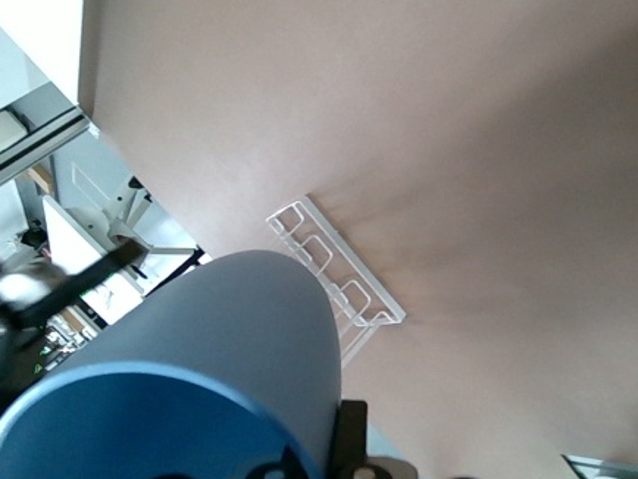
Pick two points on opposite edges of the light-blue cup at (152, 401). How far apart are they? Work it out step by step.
True size ≈ 6.6 cm
Edge pixels: (27, 391), (334, 417)
Size in pixels = √((334 - 27)² + (417 - 391)²) = 308 px
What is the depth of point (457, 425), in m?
0.985
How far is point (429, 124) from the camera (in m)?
0.537
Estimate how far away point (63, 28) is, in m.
0.935
